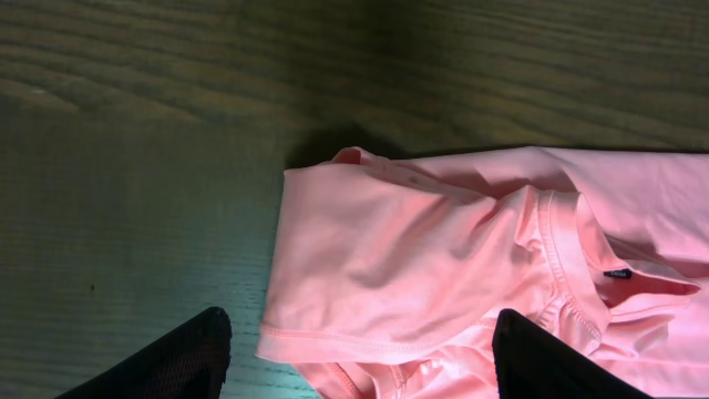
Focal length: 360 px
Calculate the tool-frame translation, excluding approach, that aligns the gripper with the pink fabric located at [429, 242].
Go 1.6 in to the right and 1.5 in down.
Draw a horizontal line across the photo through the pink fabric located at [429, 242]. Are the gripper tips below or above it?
The gripper tips appear below the pink fabric located at [429, 242] in the photo.
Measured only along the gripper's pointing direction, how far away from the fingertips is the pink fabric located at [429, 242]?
Roughly 3.9 in ahead of the tips.
